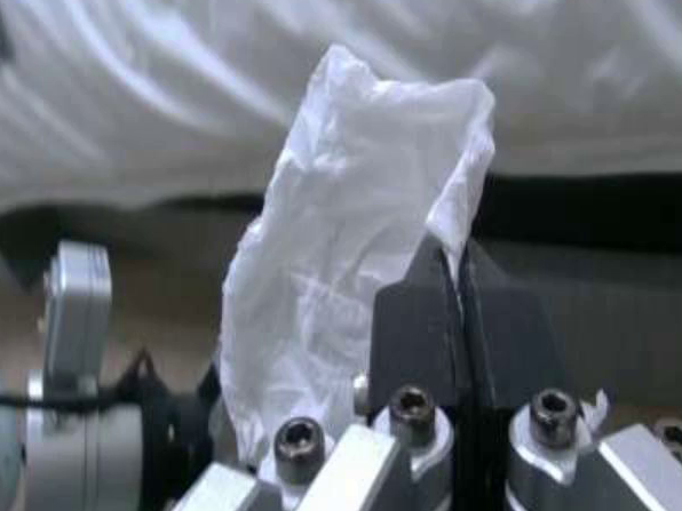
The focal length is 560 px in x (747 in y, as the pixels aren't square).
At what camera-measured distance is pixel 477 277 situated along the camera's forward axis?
0.12 meters

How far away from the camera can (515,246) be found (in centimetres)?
56.3

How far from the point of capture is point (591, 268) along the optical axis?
21.15 inches

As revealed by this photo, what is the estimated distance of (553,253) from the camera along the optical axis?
550 mm

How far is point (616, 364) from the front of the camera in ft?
1.93

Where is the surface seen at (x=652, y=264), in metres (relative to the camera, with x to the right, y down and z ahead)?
(0.300, 0.006, 0.504)

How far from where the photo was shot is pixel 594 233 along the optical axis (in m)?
0.51

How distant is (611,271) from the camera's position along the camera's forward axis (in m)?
0.53

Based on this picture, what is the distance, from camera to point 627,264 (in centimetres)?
51.5

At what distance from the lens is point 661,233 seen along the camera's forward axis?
1.563 ft
